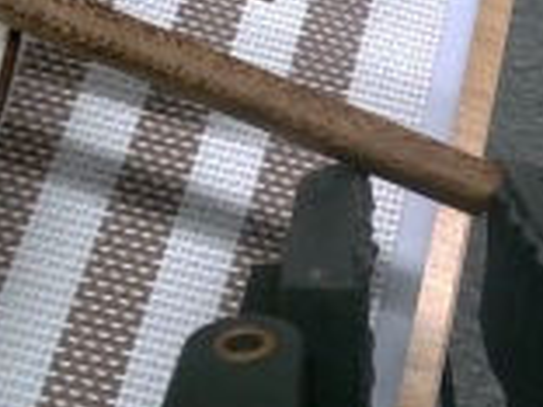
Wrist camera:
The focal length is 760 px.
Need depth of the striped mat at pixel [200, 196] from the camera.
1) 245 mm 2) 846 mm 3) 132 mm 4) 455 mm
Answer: 3
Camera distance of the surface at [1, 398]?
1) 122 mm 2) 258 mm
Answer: 1
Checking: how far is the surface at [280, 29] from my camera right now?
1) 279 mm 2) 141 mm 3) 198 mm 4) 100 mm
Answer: 2
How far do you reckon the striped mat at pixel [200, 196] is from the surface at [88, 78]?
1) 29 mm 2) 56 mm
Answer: 1
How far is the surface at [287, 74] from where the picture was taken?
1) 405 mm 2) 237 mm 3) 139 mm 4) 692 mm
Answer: 3
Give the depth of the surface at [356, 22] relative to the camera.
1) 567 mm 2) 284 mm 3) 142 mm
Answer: 3
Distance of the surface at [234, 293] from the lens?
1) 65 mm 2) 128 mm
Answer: 2
